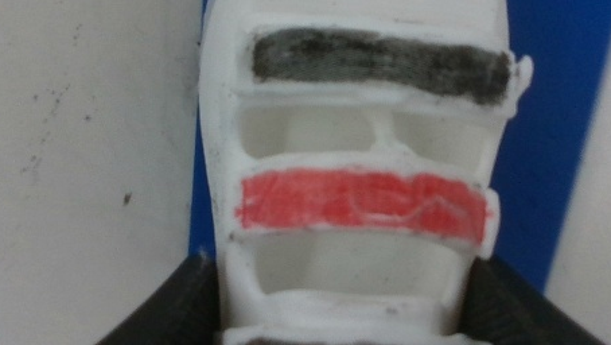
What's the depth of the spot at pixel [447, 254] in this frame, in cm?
9.9
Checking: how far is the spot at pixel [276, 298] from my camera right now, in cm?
9.5
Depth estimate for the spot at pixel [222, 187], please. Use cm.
10.3
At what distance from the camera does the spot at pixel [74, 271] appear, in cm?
15.8
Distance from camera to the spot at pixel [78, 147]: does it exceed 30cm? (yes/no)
No
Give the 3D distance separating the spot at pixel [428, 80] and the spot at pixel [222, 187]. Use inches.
1.5
